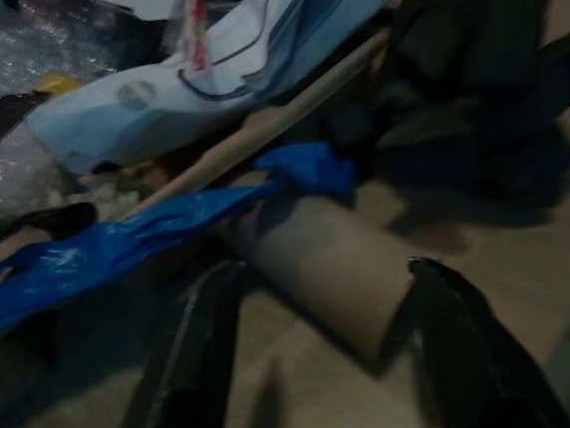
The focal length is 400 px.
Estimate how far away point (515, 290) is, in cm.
12.7
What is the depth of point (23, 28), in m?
0.242
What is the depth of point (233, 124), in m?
0.173
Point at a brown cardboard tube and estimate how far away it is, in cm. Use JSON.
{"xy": [333, 262], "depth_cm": 12.6}
